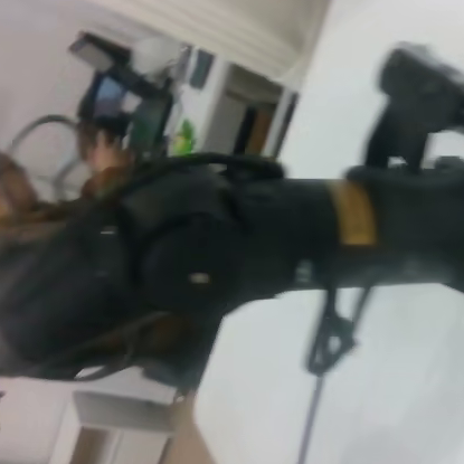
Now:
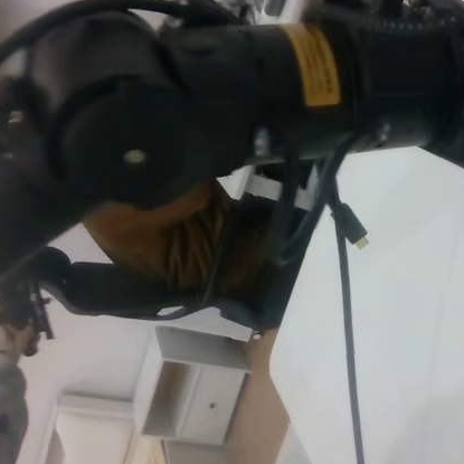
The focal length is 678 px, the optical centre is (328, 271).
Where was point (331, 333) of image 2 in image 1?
[251, 373]
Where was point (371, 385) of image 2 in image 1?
[288, 417]
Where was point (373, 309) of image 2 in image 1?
[290, 347]
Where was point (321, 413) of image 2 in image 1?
[242, 448]
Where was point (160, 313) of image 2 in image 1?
[79, 374]
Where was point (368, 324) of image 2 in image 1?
[285, 362]
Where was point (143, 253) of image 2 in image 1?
hidden
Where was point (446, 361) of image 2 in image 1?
[352, 388]
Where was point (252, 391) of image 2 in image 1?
[174, 455]
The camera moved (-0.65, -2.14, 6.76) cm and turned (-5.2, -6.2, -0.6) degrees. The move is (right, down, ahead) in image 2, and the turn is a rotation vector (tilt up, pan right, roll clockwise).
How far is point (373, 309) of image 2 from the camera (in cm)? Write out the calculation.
Match in image 1: (290, 347)
Lens distortion: small
Without the rotation = (290, 347) rotated by (5.2, 6.2, 0.6) degrees = (363, 285)
Parallax in y = 285 − 309 = -24 px
Pixels from centre = 285 − 271 = 14 px
Depth = (focal length × move down − pixels from centre × move ahead) ÷ parallax = (678 × (-2.14) − 14 × 6.76) ÷ (-24) = (-1450.92 − 94.64) ÷ (-24) = -1545.56 ÷ (-24) = 64.4 cm
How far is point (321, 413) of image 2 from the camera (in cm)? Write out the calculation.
Match in image 1: (242, 448)
Lens distortion: small
Without the rotation = (242, 448) rotated by (5.2, 6.2, 0.6) degrees = (315, 382)
Parallax in y = 382 − 413 = -31 px
Pixels from centre = 382 − 271 = 111 px
Depth = (focal length × move down − pixels from centre × move ahead) ÷ parallax = (678 × (-2.14) − 111 × 6.76) ÷ (-31) = (-1450.92 − 750.36) ÷ (-31) = -2201.28 ÷ (-31) = 71.0 cm
